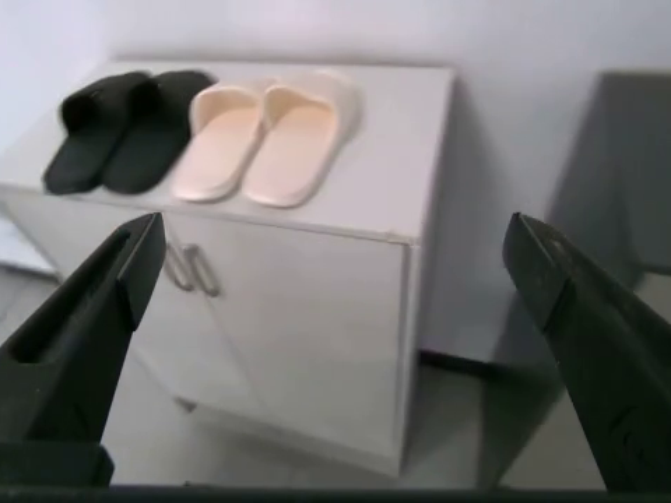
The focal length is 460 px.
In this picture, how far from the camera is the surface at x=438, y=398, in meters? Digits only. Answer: 1.130
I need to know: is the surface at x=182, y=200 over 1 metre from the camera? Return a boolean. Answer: false
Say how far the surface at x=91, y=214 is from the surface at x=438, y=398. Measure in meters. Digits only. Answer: 0.891
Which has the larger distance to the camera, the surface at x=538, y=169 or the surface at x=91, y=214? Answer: surface at x=538, y=169
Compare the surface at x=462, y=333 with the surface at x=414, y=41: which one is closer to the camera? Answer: surface at x=414, y=41
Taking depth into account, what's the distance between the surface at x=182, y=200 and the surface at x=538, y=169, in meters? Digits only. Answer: 0.543
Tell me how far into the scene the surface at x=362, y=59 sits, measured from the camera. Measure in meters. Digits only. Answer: 0.659
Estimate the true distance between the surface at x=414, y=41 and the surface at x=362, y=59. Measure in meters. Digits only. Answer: 0.078
